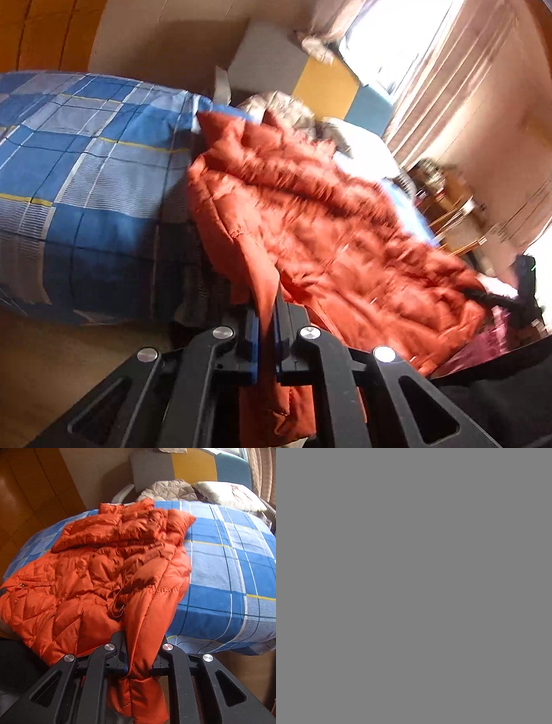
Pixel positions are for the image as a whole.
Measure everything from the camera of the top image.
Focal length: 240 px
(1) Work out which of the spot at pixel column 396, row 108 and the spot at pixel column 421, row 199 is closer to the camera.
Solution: The spot at pixel column 396, row 108.
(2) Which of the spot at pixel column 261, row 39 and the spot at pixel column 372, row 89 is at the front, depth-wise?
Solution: The spot at pixel column 261, row 39.
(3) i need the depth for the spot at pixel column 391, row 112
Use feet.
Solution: 4.7 ft.
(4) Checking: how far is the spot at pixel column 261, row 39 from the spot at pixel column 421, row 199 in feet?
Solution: 6.0 ft.
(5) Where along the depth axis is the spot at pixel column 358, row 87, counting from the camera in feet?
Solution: 4.1 ft.
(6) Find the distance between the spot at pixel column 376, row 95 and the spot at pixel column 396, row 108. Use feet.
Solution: 0.8 ft.
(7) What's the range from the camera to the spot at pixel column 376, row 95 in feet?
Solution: 4.4 ft.
